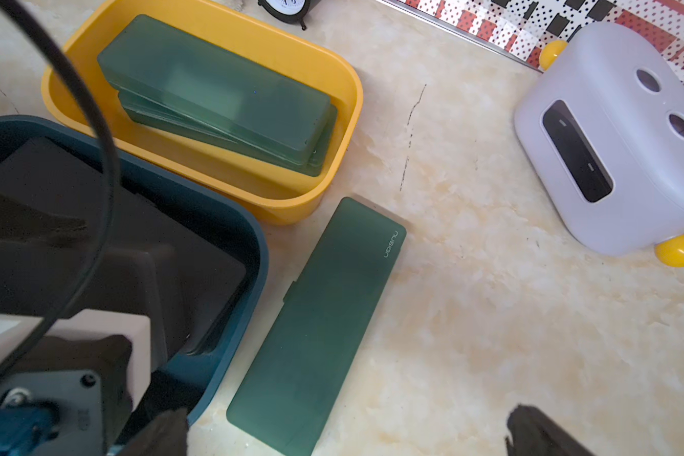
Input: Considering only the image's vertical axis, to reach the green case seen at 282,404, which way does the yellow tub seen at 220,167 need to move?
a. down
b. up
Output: a
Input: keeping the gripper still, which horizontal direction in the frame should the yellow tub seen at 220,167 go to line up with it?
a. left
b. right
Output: b
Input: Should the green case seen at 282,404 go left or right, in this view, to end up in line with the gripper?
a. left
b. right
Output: b
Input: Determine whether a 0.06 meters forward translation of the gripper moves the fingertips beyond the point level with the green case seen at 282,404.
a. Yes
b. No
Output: b
